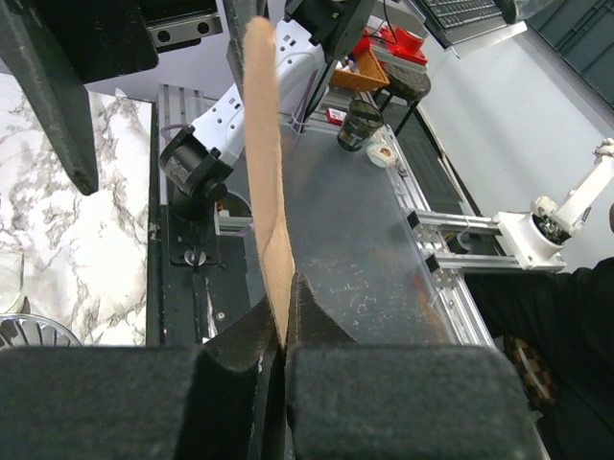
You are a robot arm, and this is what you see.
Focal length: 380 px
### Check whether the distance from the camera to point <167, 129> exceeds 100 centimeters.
no

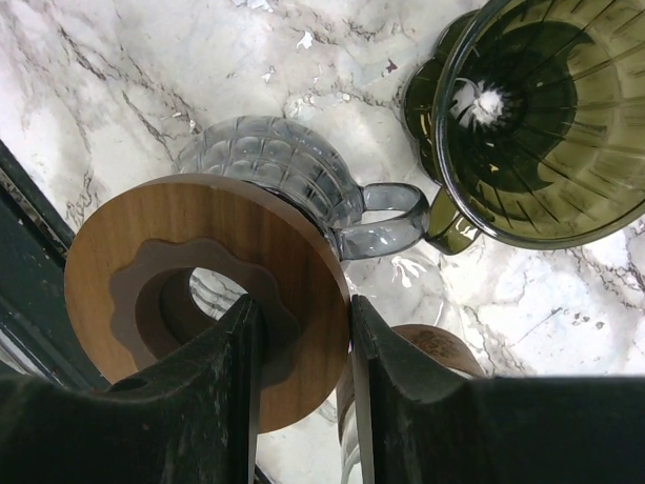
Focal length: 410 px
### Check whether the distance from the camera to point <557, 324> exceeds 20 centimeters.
yes

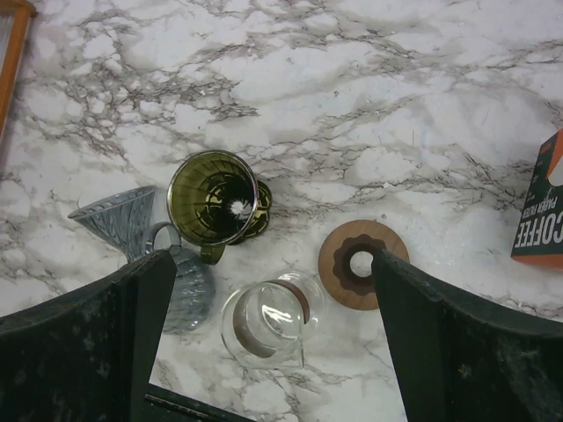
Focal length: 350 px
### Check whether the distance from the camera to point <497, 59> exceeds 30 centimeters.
yes

